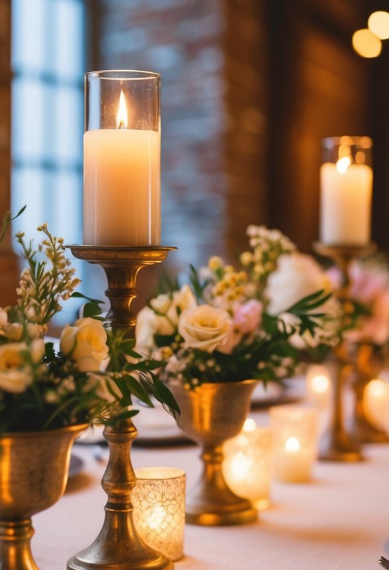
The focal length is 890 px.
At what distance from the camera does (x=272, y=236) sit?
1.50m

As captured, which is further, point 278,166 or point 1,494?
point 278,166

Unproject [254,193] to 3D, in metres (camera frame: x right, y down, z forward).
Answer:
(0.29, -0.44, 4.26)

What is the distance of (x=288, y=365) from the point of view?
130cm

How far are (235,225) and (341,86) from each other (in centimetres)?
139

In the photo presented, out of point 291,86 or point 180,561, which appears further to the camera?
point 291,86

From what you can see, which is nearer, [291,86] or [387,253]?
[291,86]

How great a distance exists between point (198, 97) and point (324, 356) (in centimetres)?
224

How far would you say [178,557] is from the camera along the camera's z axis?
1.04m

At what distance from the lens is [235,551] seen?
3.55 ft

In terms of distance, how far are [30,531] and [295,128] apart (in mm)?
3722

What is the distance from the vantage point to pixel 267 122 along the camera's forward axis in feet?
14.3

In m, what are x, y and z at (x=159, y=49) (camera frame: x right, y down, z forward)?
(-0.16, -1.07, 4.03)

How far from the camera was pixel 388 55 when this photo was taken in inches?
207

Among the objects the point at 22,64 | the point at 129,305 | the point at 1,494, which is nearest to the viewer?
the point at 1,494

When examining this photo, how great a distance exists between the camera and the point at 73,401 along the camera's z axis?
79cm

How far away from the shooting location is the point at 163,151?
4.08 meters

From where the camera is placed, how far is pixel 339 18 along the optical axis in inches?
191

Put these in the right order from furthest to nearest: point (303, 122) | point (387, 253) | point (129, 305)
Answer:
1. point (387, 253)
2. point (303, 122)
3. point (129, 305)

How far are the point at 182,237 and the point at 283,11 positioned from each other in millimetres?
1203

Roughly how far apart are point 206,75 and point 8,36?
1126 mm

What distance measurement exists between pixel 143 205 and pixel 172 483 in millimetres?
318

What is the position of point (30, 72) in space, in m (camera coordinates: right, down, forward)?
(-0.70, -0.90, 3.77)
